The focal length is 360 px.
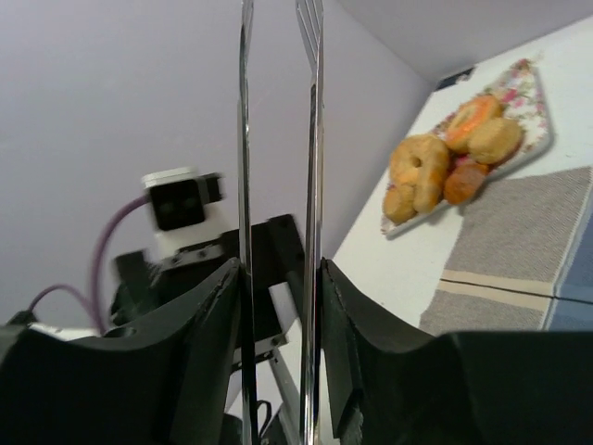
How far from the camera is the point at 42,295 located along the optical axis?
674 millimetres

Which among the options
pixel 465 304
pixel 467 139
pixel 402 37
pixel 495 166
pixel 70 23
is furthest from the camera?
pixel 402 37

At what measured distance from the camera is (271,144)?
0.78 metres

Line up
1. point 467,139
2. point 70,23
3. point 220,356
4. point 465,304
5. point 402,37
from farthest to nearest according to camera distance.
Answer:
point 402,37 → point 70,23 → point 467,139 → point 465,304 → point 220,356

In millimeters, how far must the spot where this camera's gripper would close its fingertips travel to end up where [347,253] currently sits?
613

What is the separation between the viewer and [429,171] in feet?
1.77

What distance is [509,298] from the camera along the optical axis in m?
0.37

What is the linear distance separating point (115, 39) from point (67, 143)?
0.699 feet

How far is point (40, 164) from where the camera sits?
655mm

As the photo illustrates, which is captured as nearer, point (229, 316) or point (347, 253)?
point (229, 316)

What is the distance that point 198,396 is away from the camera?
0.264ft

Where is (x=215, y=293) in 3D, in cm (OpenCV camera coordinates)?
(-2.3, 1.9, 10.3)

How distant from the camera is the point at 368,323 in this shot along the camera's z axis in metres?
0.08

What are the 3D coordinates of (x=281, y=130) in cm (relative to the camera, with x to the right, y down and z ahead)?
(-3.4, -21.0, 77.9)

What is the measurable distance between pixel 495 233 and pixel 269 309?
11.89 inches

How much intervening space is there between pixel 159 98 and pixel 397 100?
20.50 inches

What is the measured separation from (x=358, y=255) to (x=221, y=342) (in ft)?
2.03

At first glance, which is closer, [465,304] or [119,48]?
[465,304]

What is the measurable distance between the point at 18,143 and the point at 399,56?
2.599ft

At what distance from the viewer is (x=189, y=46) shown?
0.70 metres

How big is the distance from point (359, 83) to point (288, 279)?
68.0 cm

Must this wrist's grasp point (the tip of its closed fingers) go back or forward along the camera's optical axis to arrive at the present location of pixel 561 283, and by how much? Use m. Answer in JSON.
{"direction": "forward", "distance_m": 0.182}

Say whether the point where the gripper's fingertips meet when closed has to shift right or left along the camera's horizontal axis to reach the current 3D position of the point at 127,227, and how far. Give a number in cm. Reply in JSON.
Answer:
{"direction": "left", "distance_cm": 32.3}

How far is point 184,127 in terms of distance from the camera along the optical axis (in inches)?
28.31

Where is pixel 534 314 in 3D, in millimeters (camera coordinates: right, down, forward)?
(223, 82, 338)

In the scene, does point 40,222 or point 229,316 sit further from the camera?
point 40,222

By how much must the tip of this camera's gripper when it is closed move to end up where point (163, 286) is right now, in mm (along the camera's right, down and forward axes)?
(-93, 27, 121)
